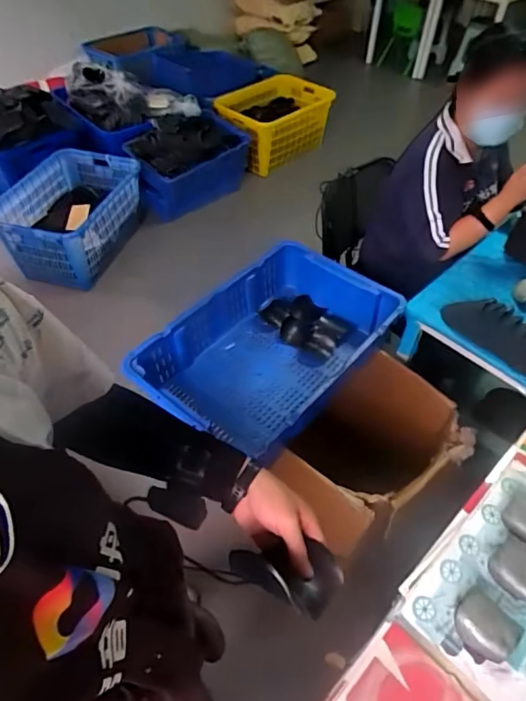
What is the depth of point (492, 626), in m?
0.73
